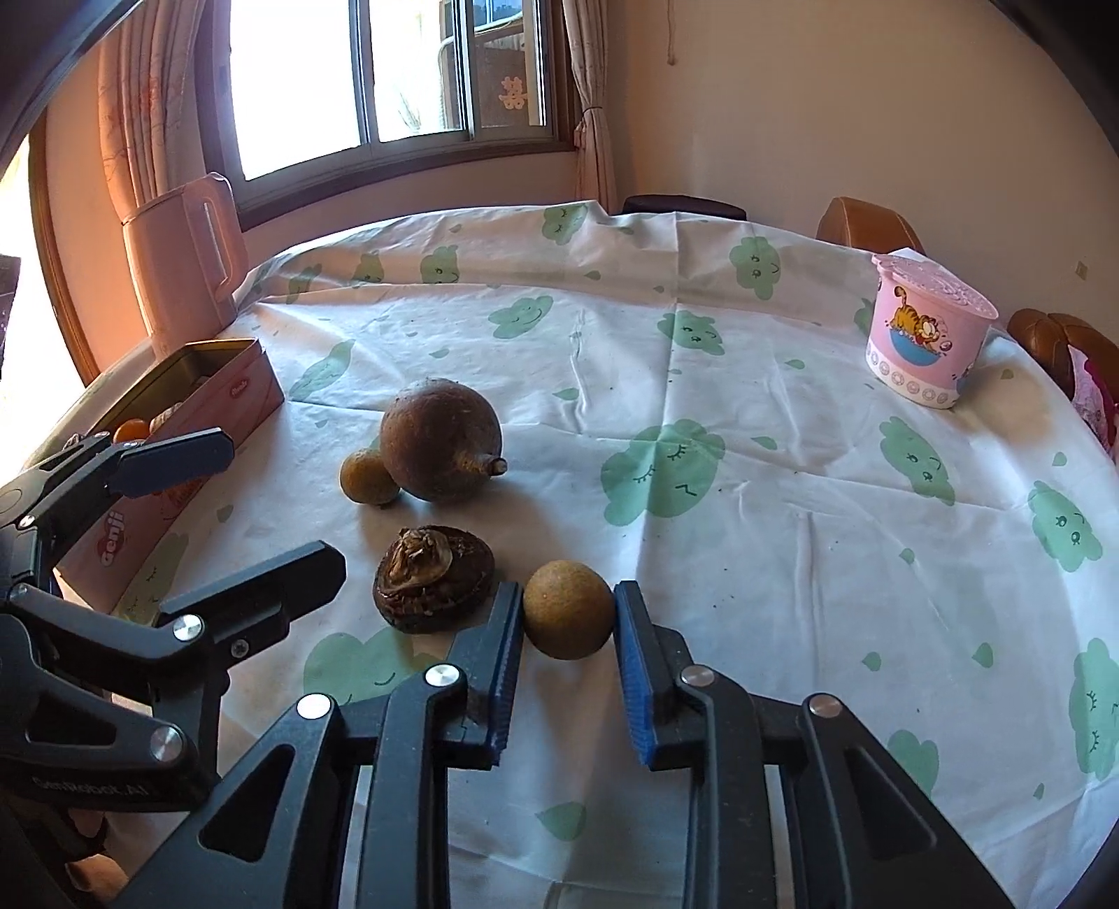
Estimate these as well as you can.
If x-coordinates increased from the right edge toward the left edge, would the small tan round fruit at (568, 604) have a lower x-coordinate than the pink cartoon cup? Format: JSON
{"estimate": "no"}
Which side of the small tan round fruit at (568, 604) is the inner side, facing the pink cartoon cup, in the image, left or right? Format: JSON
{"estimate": "right"}
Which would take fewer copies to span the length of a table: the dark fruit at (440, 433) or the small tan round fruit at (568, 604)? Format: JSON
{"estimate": "the dark fruit"}
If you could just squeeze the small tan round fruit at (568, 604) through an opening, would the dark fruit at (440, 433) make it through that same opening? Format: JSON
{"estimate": "no"}
